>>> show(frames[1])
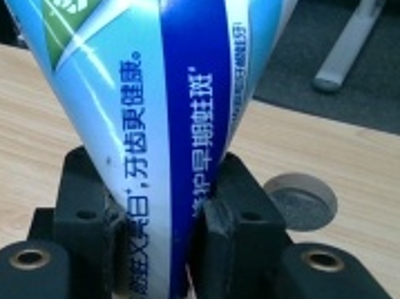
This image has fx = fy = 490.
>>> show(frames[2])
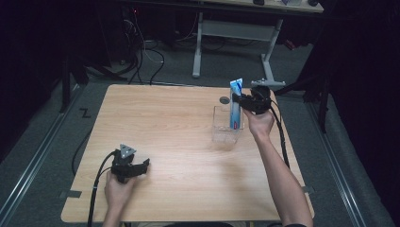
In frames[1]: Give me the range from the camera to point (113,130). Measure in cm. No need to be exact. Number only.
8
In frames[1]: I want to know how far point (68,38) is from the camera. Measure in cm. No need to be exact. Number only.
8
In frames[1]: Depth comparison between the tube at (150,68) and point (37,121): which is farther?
point (37,121)
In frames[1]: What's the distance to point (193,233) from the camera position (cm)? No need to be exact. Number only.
9
